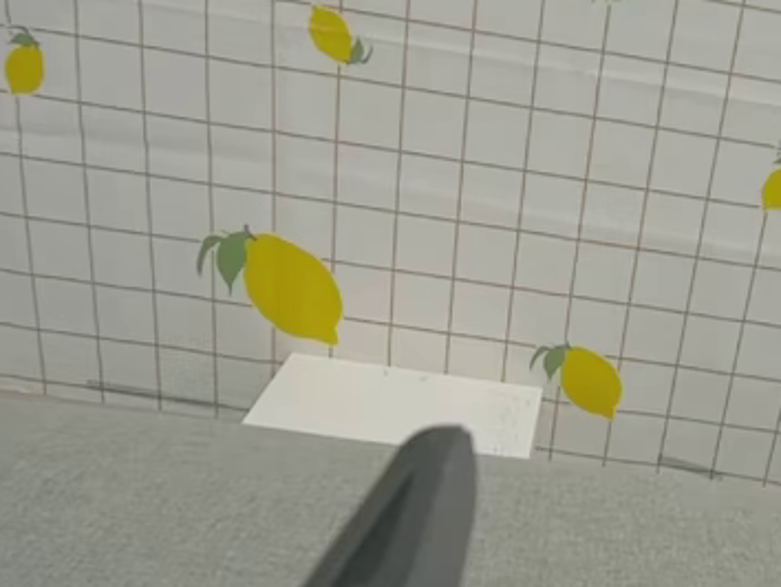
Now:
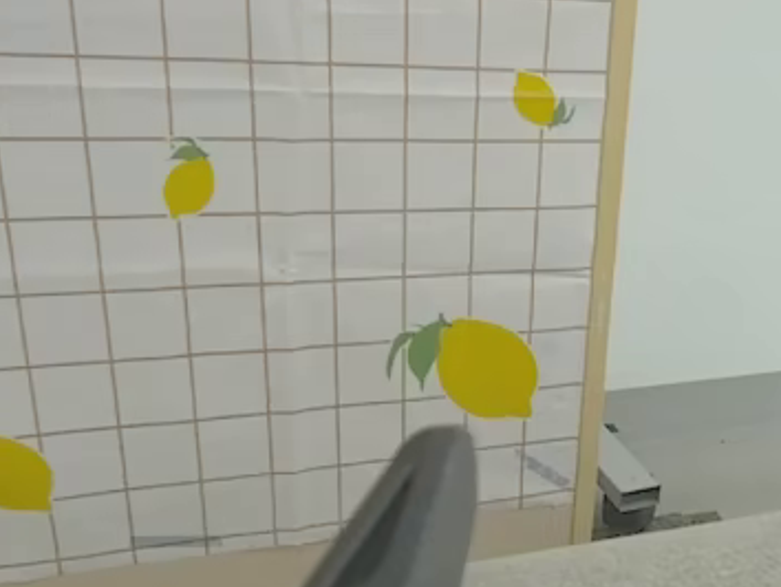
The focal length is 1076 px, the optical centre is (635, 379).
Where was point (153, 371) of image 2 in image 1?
[713, 328]
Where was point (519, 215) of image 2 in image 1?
out of view
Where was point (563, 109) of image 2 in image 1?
out of view
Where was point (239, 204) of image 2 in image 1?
out of view
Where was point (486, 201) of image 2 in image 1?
out of view
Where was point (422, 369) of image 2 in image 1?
out of view
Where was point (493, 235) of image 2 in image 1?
out of view
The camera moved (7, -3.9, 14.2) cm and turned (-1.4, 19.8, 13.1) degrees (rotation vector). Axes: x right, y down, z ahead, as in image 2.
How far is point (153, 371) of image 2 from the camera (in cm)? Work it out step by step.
Same point in image 1: (713, 328)
Lens distortion: small
With the camera's turn undone = (713, 328) rotated by (1.4, -19.8, -13.1) degrees = (319, 326)
Parallax in x = 319 - 153 = 166 px
Pixels from centre = 319 - 635 = -316 px
Depth = (focal length * move right - pixels from centre * move ahead) / parallax = (1076 * 7 - (-316) * 14.2) / 166 = (7532 - (-4487.2)) / 166 = 12019.2 / 166 = 72.4 cm
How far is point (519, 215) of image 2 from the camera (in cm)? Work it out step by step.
Same point in image 1: out of view, so can't triangulate
Estimated depth ≈ 79.0 cm
